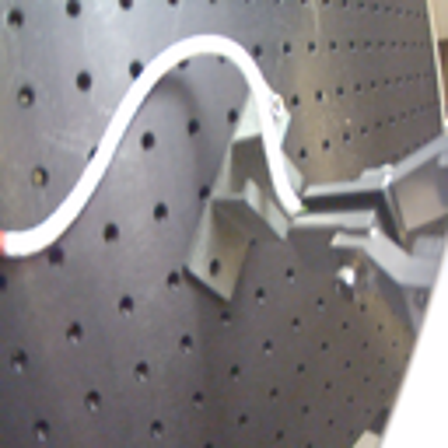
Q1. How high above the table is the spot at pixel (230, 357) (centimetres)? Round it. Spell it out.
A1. Zero centimetres

